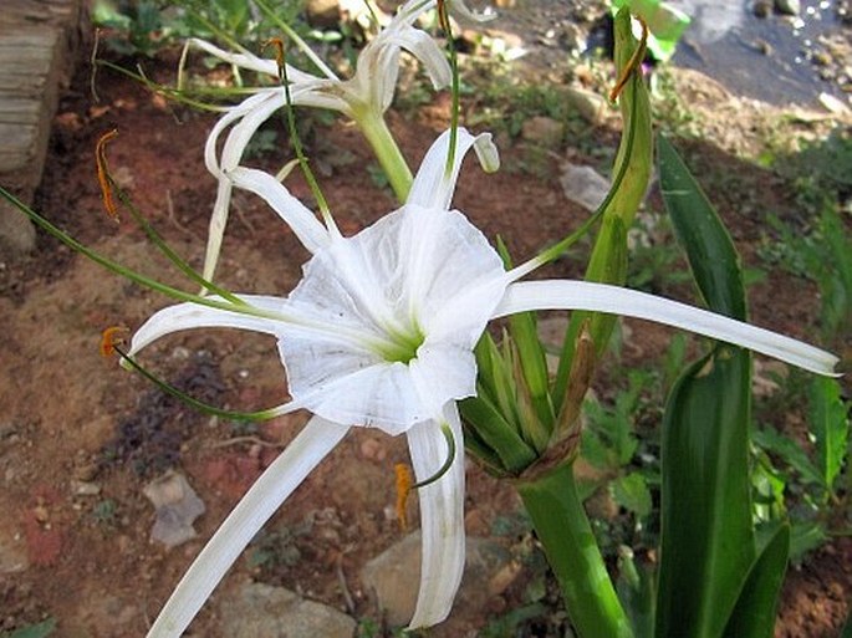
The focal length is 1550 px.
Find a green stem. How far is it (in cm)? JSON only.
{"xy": [386, 152], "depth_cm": 62.4}
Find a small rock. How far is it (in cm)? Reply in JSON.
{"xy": [173, 509], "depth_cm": 97.5}
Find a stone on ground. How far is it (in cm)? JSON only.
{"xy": [407, 576], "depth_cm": 92.1}
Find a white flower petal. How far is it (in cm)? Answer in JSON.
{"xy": [661, 316], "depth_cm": 53.9}
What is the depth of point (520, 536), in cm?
94.0
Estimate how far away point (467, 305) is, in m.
0.563
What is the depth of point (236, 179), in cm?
62.9
